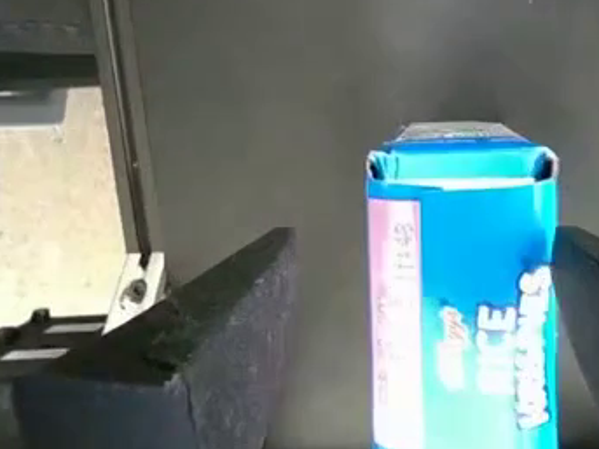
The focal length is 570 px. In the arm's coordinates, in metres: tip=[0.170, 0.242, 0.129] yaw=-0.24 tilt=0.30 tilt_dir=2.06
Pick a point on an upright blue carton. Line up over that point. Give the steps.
Upright blue carton: pixel (461, 304)
Going straight down, the gripper lands at: (443, 253)
Gap right in the picture: about 0.004 m
Gap up in the picture: about -0.010 m
Picture right, in the arm's axes = (cos(yaw), sin(yaw)) = (cos(-0.24), sin(-0.24)) = (0.971, -0.238)
Picture up, in the arm's axes = (-sin(yaw), cos(yaw)) = (0.238, 0.971)
Move = gap right * picture right + gap up * picture up = 0.004 * (0.971, -0.238) + (-0.010) * (0.238, 0.971) = (0.002, -0.011) m
Target = tip + move = (0.170, 0.242) + (0.002, -0.011) = (0.172, 0.231) m
Distance to move = sqrt(0.002^2 + (-0.011)^2) = 0.011 m
Lined up before the move (within 0.02 m)? 0.011 < 0.02, so yes
